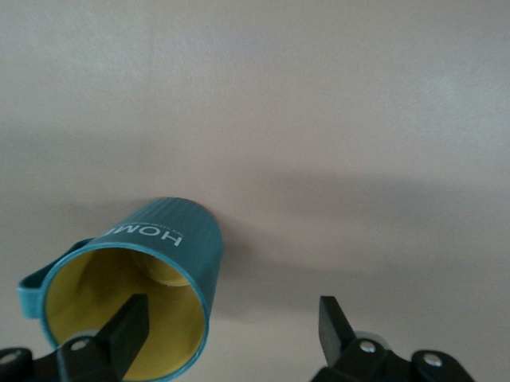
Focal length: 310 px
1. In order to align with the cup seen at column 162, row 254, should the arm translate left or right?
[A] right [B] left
B
